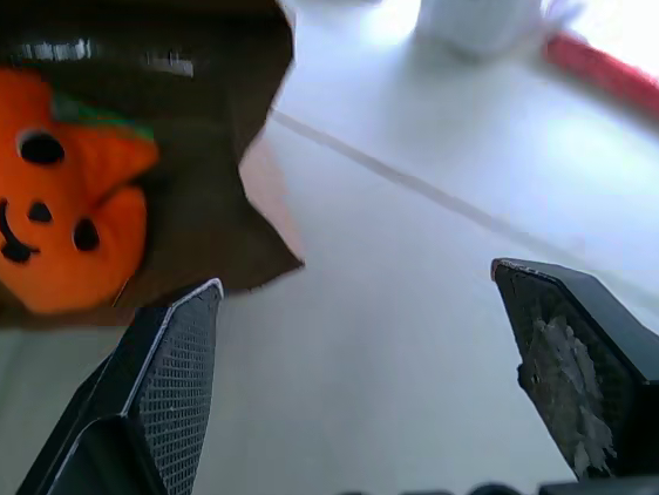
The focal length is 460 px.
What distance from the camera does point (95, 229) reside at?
0.599 ft

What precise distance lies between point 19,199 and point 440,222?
209mm

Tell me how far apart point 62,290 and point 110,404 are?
0.457ft

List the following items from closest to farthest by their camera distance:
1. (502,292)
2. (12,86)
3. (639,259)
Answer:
(502,292) → (12,86) → (639,259)

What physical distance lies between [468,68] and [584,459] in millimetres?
357

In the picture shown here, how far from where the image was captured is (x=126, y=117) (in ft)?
0.618

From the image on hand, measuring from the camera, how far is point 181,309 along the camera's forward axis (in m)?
0.082

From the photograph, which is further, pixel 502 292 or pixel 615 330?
pixel 502 292

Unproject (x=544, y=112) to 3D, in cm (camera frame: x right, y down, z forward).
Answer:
(16.1, -10.2, 35.0)

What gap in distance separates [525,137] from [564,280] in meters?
0.283

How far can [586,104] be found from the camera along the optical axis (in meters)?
0.360

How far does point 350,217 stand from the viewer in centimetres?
26.6

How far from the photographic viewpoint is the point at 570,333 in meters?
0.074

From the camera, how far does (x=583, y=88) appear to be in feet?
1.219

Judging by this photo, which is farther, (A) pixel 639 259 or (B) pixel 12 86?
(A) pixel 639 259

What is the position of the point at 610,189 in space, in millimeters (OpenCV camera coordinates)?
(187, -39, 310)

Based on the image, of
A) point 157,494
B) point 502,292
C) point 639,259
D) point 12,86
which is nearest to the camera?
point 157,494

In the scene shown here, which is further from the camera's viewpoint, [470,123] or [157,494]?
[470,123]

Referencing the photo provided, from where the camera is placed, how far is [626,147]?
33.8cm

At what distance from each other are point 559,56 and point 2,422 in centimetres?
43.4

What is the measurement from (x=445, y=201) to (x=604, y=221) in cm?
10.4

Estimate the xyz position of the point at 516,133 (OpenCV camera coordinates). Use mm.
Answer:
(133, -81, 331)

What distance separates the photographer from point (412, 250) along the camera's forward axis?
0.847ft
